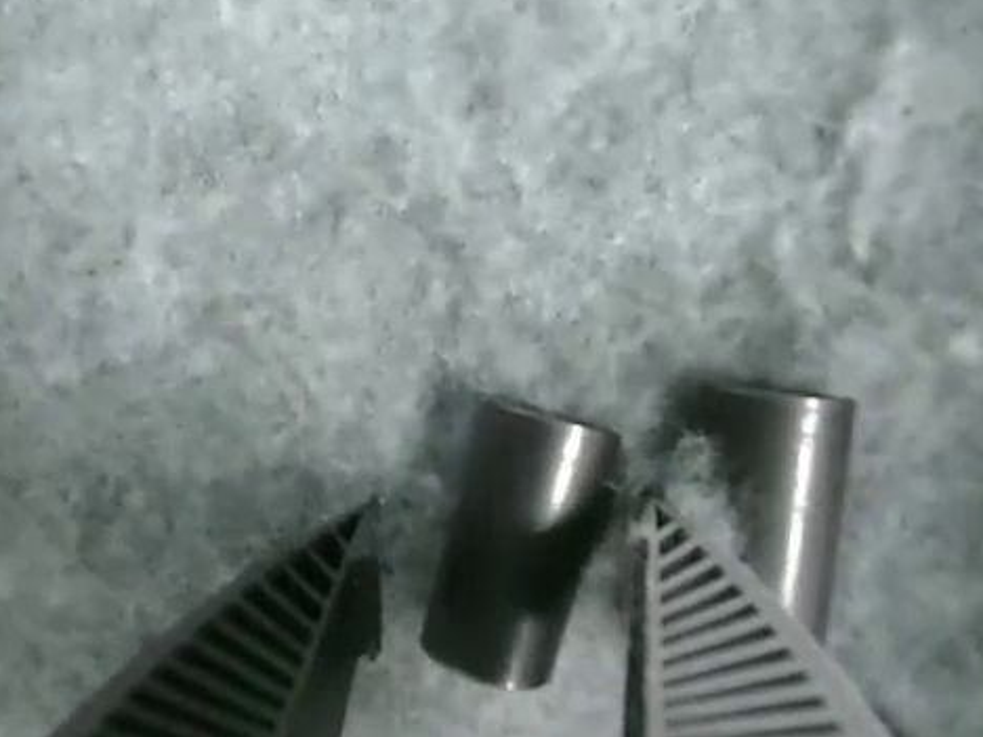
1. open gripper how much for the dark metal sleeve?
About 1.9 centimetres
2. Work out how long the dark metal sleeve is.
About 3.6 centimetres
